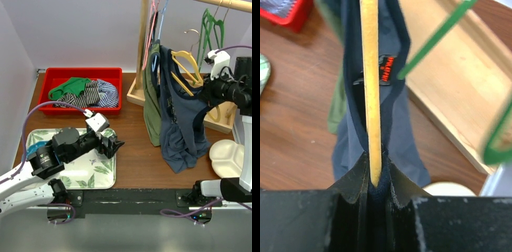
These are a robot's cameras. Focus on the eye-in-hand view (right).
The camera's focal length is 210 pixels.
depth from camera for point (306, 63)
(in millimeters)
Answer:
523
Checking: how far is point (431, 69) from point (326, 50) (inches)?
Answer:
10.8
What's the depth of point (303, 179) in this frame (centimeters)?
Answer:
50.9
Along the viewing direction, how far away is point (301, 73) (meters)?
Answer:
0.521
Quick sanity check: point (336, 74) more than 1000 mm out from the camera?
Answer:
no
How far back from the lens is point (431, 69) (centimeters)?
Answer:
53.3
